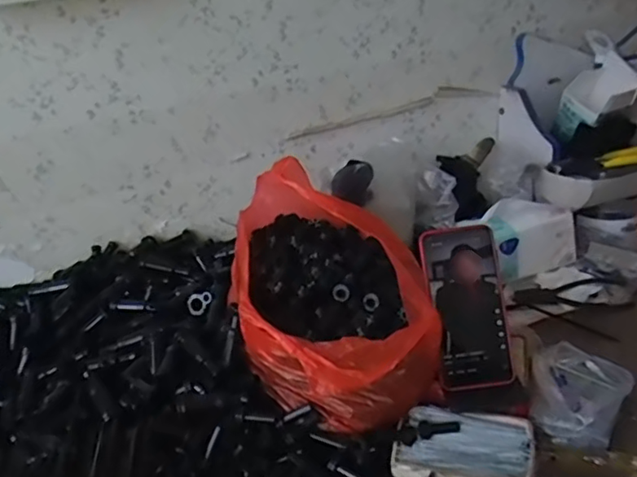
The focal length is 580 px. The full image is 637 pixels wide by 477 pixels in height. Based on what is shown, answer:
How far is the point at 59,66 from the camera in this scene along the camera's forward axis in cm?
71.8

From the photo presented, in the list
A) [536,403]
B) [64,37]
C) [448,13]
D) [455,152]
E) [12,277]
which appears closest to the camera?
[536,403]

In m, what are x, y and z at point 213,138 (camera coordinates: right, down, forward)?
(-0.149, -0.141, 0.824)

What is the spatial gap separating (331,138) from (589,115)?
0.423m

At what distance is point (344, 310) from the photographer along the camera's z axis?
2.006 feet

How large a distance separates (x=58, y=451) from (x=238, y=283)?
23.0cm

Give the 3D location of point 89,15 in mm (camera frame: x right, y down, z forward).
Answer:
(-281, -274, 717)

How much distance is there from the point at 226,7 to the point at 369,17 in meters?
0.215

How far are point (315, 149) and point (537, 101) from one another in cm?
40.8

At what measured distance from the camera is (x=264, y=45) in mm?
808

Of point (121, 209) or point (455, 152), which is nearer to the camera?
point (121, 209)

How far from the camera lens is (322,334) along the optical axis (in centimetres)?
59.0

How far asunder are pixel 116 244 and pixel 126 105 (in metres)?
0.193

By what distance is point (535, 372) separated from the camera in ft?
2.098

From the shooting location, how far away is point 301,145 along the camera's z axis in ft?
2.898

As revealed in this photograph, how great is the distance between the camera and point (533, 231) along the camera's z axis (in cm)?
81.3

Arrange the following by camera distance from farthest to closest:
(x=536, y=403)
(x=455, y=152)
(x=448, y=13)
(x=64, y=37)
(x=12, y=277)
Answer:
(x=455, y=152) > (x=448, y=13) > (x=12, y=277) > (x=64, y=37) > (x=536, y=403)

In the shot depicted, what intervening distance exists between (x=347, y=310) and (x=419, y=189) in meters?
0.318

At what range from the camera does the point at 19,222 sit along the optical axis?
767 mm

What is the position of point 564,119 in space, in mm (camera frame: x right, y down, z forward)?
(415, -201, 985)

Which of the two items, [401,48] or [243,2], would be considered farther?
[401,48]

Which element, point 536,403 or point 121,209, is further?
point 121,209

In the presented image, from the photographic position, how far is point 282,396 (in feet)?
1.924
